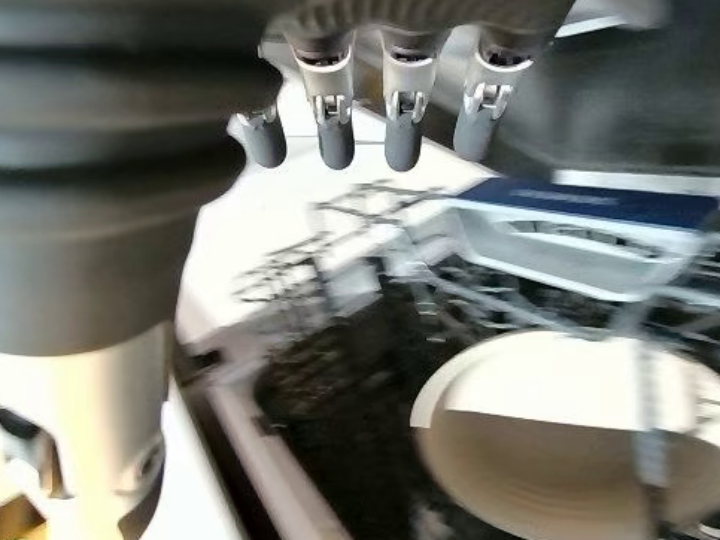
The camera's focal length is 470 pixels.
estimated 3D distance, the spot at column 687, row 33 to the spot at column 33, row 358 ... 13.7 inches
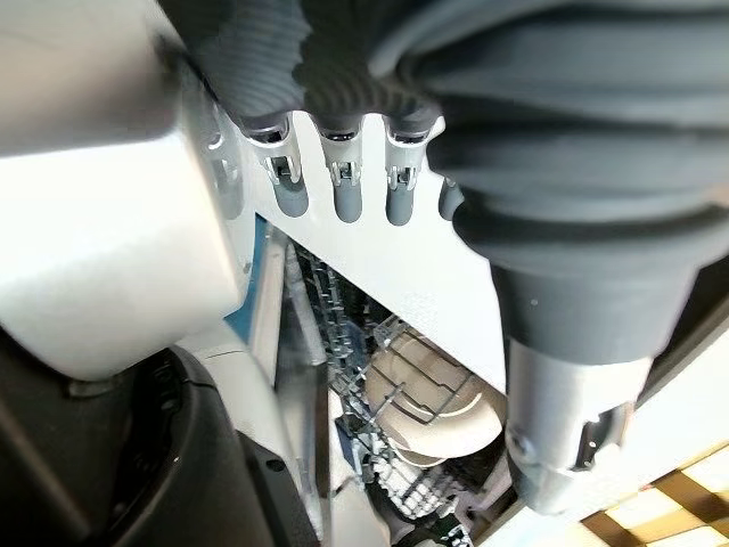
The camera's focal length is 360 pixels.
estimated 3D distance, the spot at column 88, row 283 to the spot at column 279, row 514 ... 3.4 inches
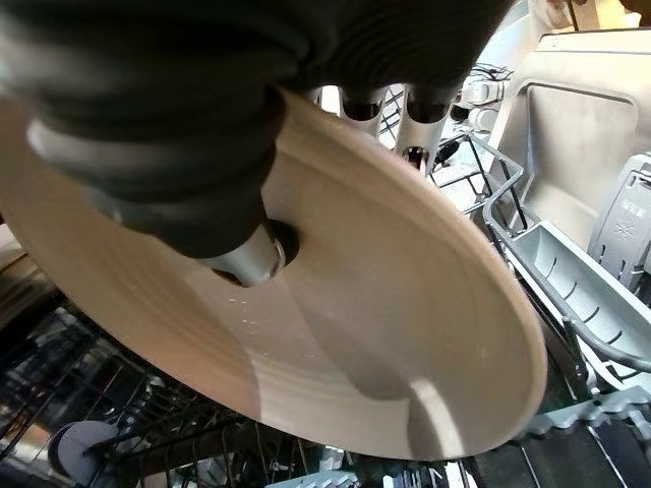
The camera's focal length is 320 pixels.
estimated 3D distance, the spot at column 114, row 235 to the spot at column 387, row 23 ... 6.0 inches
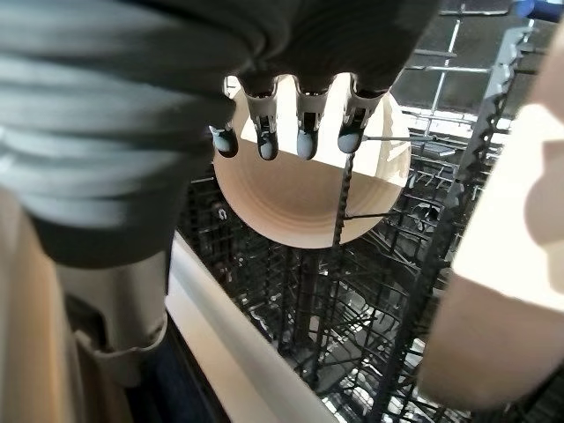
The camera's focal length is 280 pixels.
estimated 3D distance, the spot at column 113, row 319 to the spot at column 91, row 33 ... 2.3 inches
